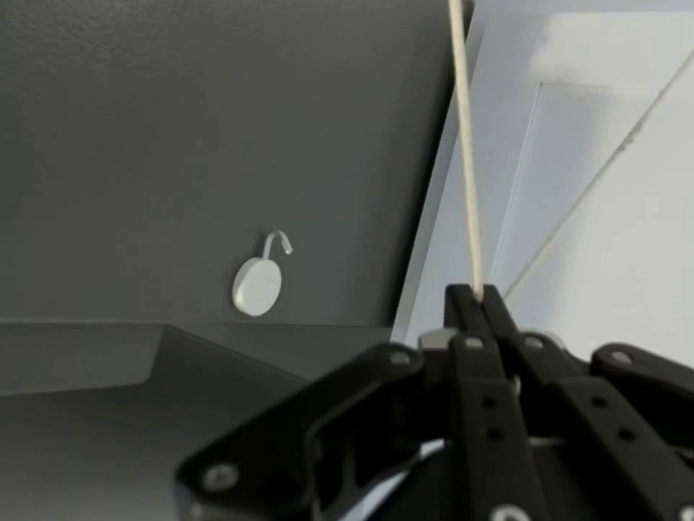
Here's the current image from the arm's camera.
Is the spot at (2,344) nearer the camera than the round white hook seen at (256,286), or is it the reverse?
spot at (2,344)
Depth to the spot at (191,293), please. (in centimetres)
27.2
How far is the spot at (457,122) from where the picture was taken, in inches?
17.6
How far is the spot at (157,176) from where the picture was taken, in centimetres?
24.1
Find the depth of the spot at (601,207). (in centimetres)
37.4
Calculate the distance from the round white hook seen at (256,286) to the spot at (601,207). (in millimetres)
250
